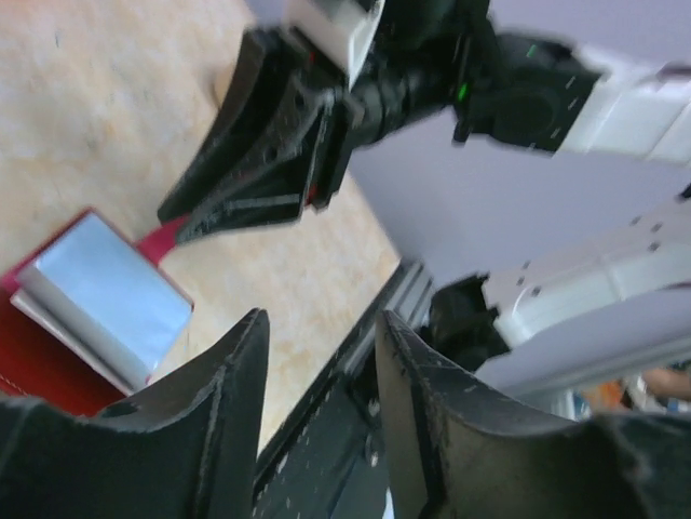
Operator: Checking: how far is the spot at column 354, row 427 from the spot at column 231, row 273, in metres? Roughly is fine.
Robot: 0.19 metres
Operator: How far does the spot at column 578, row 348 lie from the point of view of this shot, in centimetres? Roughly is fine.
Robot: 80 centimetres
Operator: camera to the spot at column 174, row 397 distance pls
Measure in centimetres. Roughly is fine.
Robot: 8 centimetres
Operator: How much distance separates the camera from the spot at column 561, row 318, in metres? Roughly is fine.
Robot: 0.45 metres
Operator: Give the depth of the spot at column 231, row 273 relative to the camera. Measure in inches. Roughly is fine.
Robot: 16 inches
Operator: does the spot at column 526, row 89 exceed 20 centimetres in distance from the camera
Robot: Yes
